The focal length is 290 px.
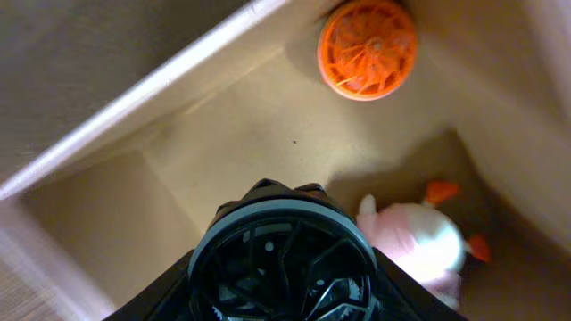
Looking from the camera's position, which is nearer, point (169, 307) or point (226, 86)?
point (169, 307)

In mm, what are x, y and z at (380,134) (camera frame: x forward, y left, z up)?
(188, -61, 18)

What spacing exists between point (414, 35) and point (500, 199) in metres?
0.124

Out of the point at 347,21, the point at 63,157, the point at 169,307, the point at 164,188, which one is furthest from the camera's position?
the point at 164,188

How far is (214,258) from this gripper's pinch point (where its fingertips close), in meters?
0.029

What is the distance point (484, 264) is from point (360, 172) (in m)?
0.101

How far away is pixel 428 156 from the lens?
19.1 cm

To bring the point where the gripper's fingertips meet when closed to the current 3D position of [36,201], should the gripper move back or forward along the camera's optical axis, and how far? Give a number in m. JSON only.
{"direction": "forward", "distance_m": 0.018}

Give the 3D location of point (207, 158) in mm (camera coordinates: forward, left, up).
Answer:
(195, 53, 2)

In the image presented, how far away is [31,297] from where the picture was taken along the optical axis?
23.0 centimetres

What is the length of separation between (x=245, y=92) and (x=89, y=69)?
101mm

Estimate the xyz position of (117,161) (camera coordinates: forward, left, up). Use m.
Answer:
(0.174, 0.102, 0.000)

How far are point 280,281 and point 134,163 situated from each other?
0.152 meters

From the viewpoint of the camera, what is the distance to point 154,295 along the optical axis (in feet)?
0.209

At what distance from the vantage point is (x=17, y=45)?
18.0 cm

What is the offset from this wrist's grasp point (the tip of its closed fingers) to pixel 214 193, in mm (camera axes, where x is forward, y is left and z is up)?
(106, 49, 11)

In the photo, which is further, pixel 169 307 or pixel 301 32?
pixel 301 32

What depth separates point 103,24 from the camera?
6.92 inches

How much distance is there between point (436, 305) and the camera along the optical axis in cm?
5.9

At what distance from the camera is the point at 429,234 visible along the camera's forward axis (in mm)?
159

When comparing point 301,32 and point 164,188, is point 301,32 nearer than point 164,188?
Yes

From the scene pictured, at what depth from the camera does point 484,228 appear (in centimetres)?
20.2

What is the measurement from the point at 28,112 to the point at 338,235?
22.5cm

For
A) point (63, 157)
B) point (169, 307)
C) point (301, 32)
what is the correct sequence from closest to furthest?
point (169, 307) → point (63, 157) → point (301, 32)

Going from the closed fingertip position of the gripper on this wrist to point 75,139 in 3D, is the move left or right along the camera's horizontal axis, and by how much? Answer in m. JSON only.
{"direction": "left", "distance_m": 0.068}

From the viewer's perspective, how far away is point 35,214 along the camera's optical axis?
111 millimetres

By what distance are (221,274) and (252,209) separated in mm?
19
